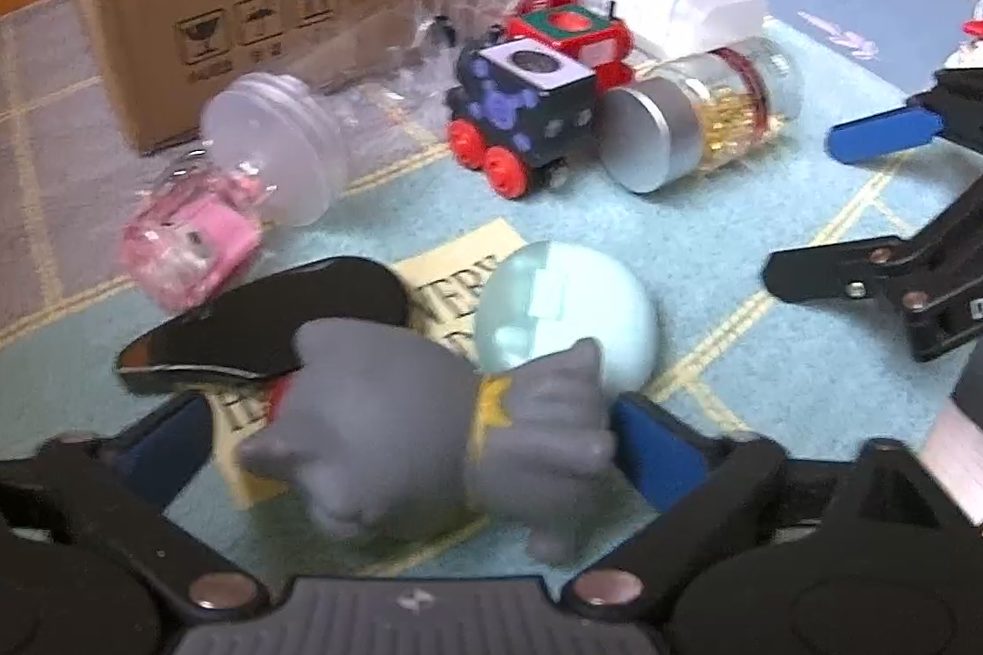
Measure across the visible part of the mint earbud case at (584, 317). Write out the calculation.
True span ≈ 5.1 cm
Opposite edges: (479, 297), (660, 333)
Span in pixels = √((660 - 479)² + (333 - 297)²) = 185 px
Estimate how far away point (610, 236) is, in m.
0.217
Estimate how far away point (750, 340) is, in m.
0.184
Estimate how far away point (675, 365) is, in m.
0.177
